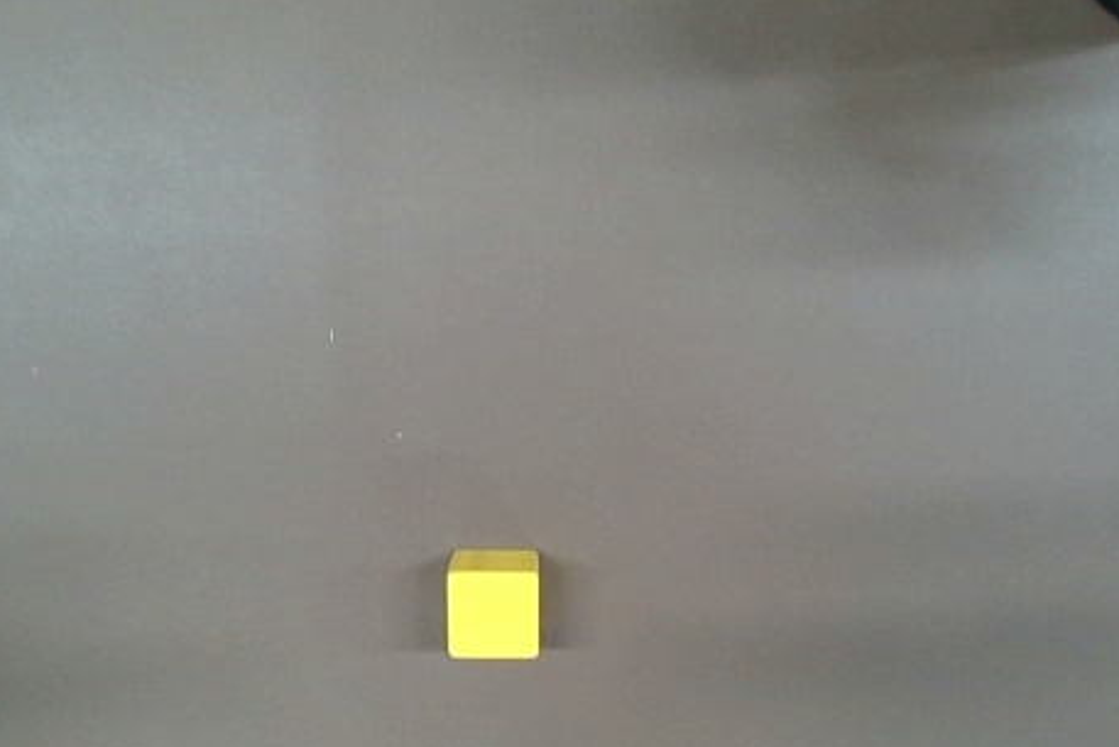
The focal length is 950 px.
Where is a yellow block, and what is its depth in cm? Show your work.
Pixel: (495, 603)
Edges: (446, 604), (542, 604)
Apparent size = 542 - 446 = 96 px
Physical size ≈ 5.2 cm
Distance from the camera = focal length * physical size / apparent size = 950 * 5.2 / 96 = 51.5 cm
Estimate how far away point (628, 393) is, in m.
0.54
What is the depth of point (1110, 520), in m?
0.55
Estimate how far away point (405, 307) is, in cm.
53.3
